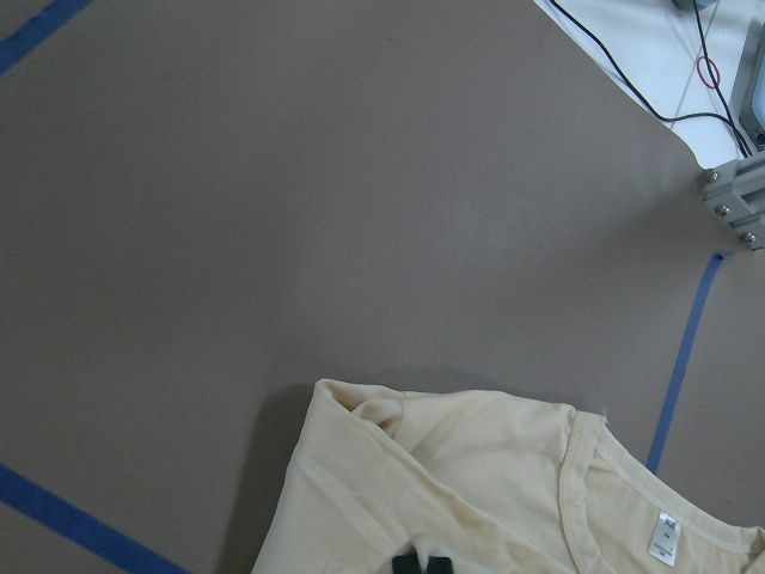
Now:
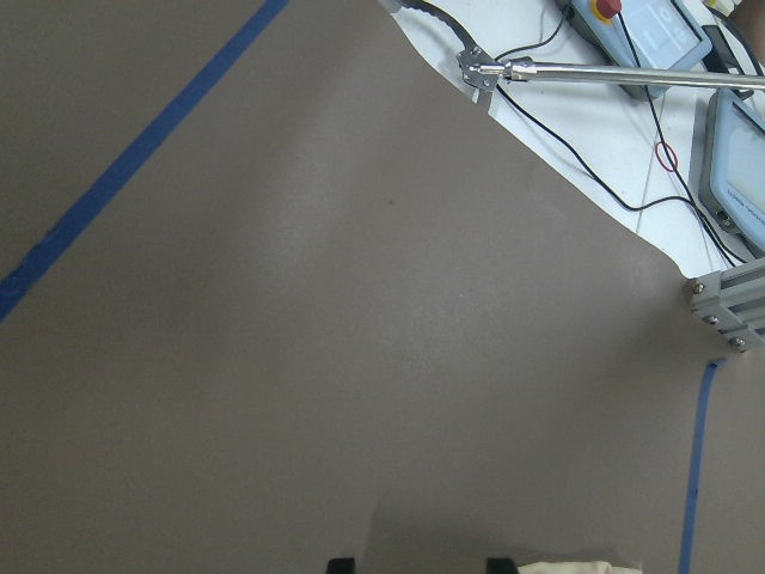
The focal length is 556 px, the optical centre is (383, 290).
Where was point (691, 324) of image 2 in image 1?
[701, 214]
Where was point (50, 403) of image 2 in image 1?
[33, 161]
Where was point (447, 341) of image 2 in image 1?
[435, 181]
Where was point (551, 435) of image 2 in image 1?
[533, 288]
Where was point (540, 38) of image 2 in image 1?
out of view
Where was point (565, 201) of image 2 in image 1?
[580, 71]
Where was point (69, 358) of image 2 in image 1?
[54, 124]
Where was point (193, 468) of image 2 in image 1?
[165, 244]
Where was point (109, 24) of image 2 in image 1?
out of view
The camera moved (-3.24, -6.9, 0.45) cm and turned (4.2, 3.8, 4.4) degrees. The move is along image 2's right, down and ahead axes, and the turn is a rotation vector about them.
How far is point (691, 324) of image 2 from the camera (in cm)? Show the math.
Same point in image 1: (701, 214)
Lens distortion: small
Without the rotation = (701, 214) rotated by (-4.2, -3.8, -4.4) degrees = (646, 235)
Shift in y = 235 - 324 = -89 px
Pixels from centre = 235 - 290 = -55 px
Depth = (focal length * move down - pixels from centre * move ahead) / shift = (556 * (-6.9) - (-55) * 0.45) / (-89) = (-3836.4 - (-24.75)) / (-89) = -3811.65 / (-89) = 42.8 cm
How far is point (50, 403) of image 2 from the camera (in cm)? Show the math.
Same point in image 1: (33, 161)
Lens distortion: small
Without the rotation = (33, 161) rotated by (-4.2, -3.8, -4.4) degrees = (-24, 228)
Shift in y = 228 - 403 = -175 px
Pixels from centre = 228 - 290 = -62 px
Depth = (focal length * move down - pixels from centre * move ahead) / shift = (556 * (-6.9) - (-62) * 0.45) / (-175) = (-3836.4 - (-27.9)) / (-175) = -3808.5 / (-175) = 21.8 cm
